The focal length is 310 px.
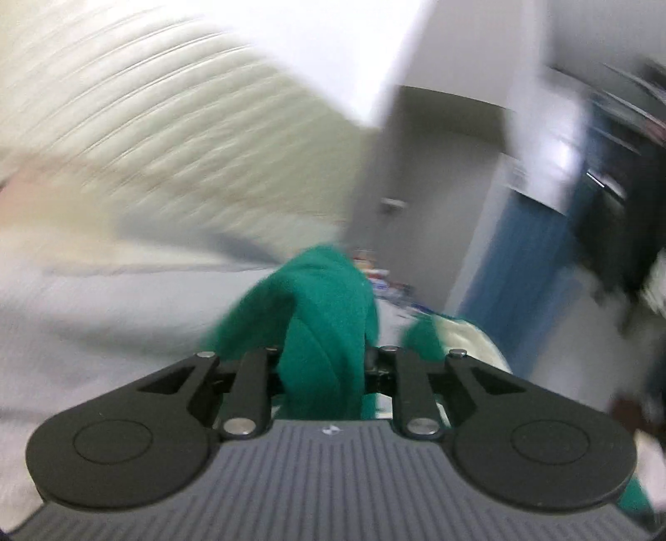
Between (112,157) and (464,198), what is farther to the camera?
(464,198)

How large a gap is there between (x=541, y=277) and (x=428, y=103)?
4.455 feet

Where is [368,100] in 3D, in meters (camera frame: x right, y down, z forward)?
(0.141, -0.614, 1.061)

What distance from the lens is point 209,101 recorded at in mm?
552

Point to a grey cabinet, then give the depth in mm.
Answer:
(416, 187), 1410 mm

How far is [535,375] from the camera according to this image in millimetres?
1773

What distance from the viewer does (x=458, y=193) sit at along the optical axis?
51.35 inches

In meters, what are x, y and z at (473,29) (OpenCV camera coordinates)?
(0.571, -0.935, 0.886)

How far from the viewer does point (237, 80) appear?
575 millimetres

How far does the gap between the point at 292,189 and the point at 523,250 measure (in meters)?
1.695

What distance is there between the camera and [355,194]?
1.082 m

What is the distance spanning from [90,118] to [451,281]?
4.556 ft

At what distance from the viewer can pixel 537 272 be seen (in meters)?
1.734

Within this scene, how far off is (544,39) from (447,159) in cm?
80.8

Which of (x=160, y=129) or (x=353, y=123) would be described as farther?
(x=353, y=123)

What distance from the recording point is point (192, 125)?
55.2 cm

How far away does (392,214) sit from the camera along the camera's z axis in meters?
1.435

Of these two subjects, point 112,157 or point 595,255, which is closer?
point 112,157
